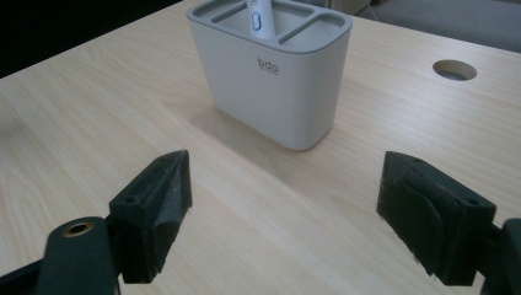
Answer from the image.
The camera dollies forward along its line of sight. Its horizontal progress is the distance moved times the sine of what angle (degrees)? 42°.
